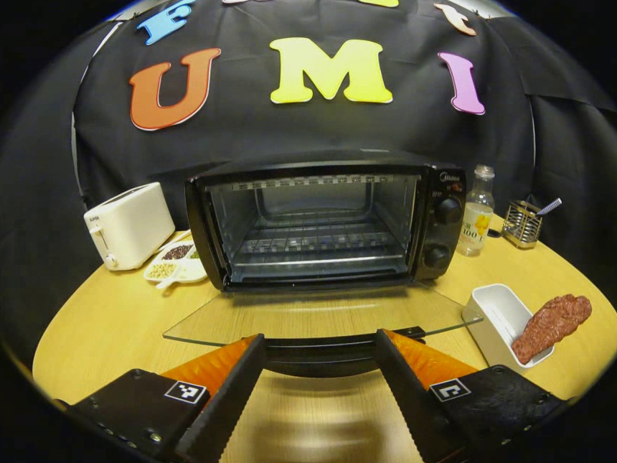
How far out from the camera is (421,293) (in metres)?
0.276

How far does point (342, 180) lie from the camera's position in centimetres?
22.1

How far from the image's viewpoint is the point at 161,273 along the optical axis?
0.340 metres

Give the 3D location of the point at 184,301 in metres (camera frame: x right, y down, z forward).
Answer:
(-0.191, 0.118, 0.296)

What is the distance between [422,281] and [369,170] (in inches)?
8.06

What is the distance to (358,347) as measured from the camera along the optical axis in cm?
13.9

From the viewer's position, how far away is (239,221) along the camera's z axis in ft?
1.112

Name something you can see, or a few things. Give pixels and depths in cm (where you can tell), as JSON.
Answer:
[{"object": "glass door", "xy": [324, 319]}, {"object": "table", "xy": [102, 322]}, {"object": "electric oven", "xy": [324, 225], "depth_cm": 40.2}]

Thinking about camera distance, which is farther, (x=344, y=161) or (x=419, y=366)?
(x=344, y=161)

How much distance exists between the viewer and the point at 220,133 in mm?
513

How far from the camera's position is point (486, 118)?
513 millimetres

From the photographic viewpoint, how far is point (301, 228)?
15.46 inches

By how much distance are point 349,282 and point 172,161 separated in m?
0.566

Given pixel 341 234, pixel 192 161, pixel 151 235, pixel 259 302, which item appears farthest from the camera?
pixel 192 161

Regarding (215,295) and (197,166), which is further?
(197,166)

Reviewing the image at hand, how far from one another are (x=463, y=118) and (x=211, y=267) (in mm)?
807

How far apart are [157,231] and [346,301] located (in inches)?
17.77

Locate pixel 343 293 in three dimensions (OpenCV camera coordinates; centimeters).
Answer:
(4.7, 9.6, 29.7)
